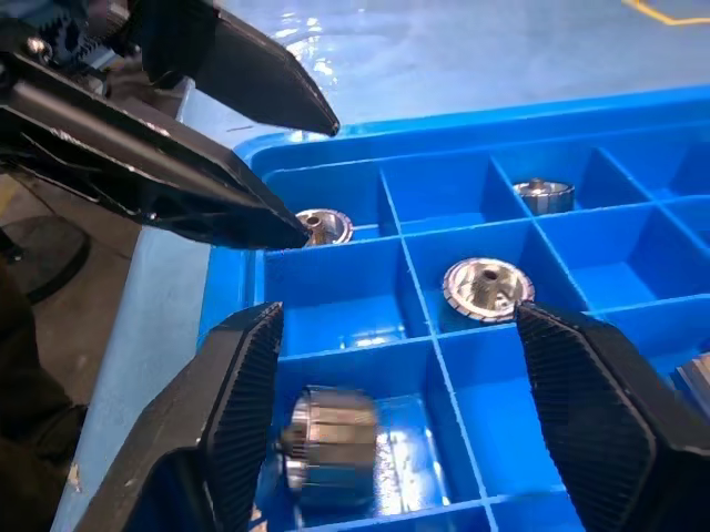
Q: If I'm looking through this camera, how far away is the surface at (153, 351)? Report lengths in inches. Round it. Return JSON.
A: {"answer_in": 8}
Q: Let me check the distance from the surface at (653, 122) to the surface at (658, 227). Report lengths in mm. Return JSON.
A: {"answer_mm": 61}
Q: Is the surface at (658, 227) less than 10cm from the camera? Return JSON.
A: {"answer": false}
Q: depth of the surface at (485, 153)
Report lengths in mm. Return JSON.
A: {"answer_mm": 221}
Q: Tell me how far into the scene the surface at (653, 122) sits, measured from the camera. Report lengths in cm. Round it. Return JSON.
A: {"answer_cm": 22}
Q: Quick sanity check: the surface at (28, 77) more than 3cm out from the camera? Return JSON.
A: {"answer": true}
